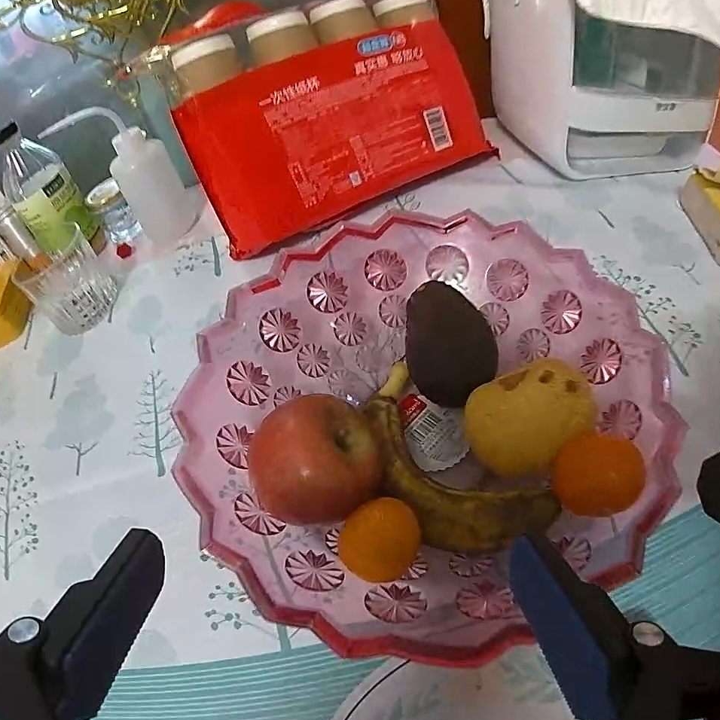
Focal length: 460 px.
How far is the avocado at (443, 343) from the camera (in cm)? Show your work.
Physical size ~ 5.7 cm
Edges: (410, 375), (479, 311)
Apparent size = sqrt((479 - 410)**2 + (375 - 311)**2) = 94 px
Distance = focal length * physical size / apparent size = 460 * 5.7 / 94 = 27.9 cm
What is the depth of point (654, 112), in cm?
29.7
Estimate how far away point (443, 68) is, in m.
0.339
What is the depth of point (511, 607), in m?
0.177
